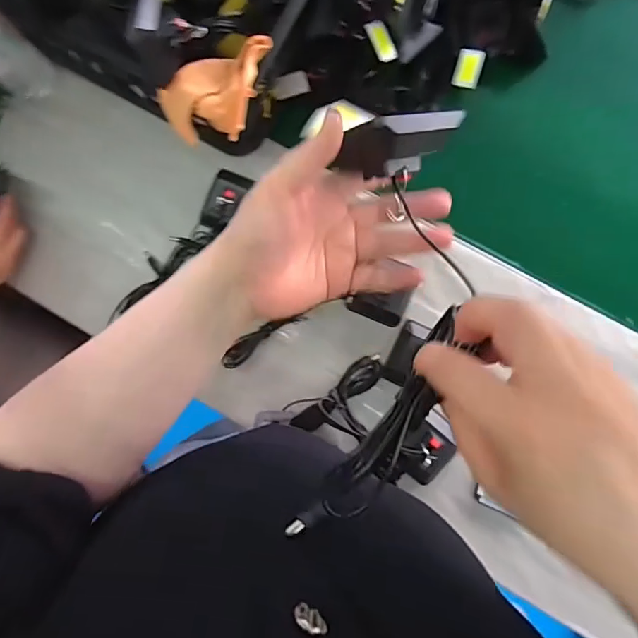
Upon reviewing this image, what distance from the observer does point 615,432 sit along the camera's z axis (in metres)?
0.199

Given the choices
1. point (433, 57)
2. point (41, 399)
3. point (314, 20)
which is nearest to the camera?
point (41, 399)

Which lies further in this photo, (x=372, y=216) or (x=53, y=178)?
(x=53, y=178)

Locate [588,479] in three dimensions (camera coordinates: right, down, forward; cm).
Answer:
(10.3, 6.1, 19.8)

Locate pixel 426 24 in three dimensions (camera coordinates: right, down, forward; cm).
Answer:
(12.8, -35.8, 54.2)

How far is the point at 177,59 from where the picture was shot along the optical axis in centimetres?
44.5

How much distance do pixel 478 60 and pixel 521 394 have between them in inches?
20.30

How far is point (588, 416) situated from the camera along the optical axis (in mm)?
196

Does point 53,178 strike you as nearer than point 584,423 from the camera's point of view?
No

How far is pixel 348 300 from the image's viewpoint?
1.923 feet

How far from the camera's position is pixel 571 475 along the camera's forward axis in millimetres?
198

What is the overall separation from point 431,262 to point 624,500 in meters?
0.415

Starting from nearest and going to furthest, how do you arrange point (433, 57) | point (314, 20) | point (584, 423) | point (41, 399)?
point (584, 423), point (41, 399), point (314, 20), point (433, 57)

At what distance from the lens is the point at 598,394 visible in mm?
199

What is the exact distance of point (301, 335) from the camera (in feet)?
1.927

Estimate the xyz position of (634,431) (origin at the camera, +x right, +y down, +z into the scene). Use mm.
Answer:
(123, 43, 202)

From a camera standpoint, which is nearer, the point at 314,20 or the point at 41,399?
the point at 41,399

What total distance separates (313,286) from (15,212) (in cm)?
48.0

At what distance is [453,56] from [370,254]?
429mm

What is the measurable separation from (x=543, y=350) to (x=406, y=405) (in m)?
0.079

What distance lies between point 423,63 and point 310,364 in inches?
16.42

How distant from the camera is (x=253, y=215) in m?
0.251

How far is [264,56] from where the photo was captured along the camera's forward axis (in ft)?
1.470
